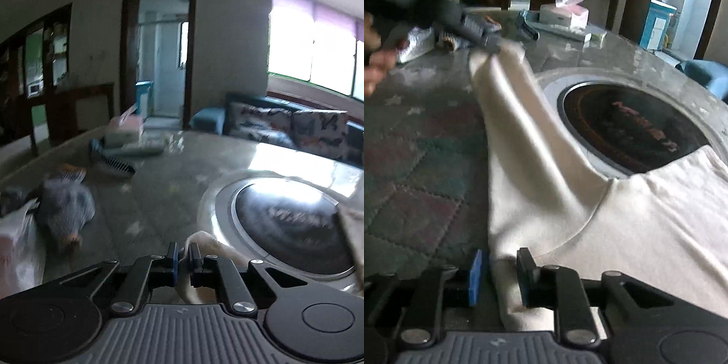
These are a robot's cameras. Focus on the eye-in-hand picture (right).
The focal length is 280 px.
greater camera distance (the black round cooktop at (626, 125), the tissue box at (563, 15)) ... The tissue box
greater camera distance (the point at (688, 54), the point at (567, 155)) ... The point at (688, 54)
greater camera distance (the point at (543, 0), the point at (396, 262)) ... The point at (543, 0)
